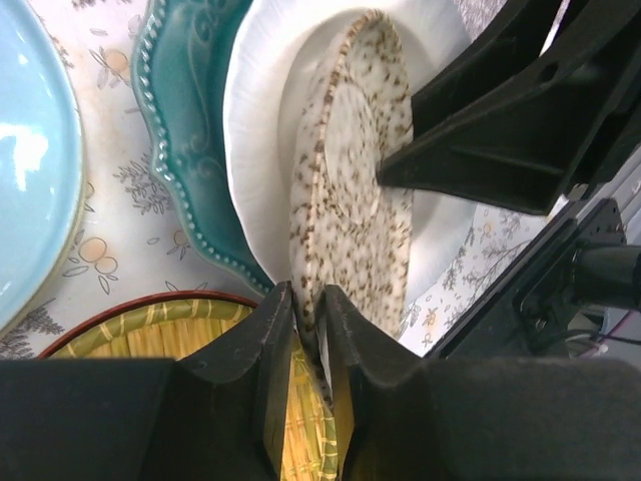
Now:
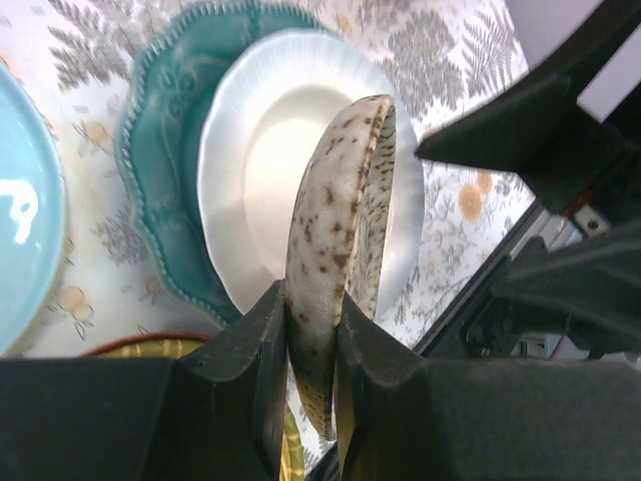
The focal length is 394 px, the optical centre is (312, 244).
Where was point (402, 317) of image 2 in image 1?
[451, 282]
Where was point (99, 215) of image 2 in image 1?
[122, 158]
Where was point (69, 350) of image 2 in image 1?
[93, 304]
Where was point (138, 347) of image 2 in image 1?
[165, 306]
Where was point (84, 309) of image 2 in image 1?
[108, 261]
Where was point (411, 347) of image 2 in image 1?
[457, 316]
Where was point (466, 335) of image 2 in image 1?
[520, 304]
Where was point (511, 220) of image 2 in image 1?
hidden
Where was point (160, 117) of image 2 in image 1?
[186, 38]
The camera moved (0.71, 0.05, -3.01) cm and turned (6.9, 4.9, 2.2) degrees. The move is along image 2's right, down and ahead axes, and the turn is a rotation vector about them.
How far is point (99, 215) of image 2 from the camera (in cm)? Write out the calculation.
Match in image 1: (122, 158)
Lens distortion: small
Without the rotation = (122, 158) rotated by (-6.9, -4.9, -2.2) degrees = (80, 212)
Shift in x = 80 - 99 = -19 px
Pixels from centre = 80 - 312 = -232 px
Depth = (focal length * move right - pixels from centre * move ahead) / shift = (394 * 0.71 - (-232) * (-3.01)) / (-19) = (279.74 - 698.32) / (-19) = -418.58 / (-19) = 22.0 cm
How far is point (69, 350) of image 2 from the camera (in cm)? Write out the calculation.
Match in image 1: (93, 304)
Lens distortion: small
Without the rotation = (93, 304) rotated by (-6.9, -4.9, -2.2) degrees = (43, 368)
Shift in x = 43 - 69 = -26 px
Pixels from centre = 43 - 312 = -269 px
Depth = (focal length * move right - pixels from centre * move ahead) / shift = (394 * 0.71 - (-269) * (-3.01)) / (-26) = (279.74 - 809.69) / (-26) = -529.95 / (-26) = 20.4 cm
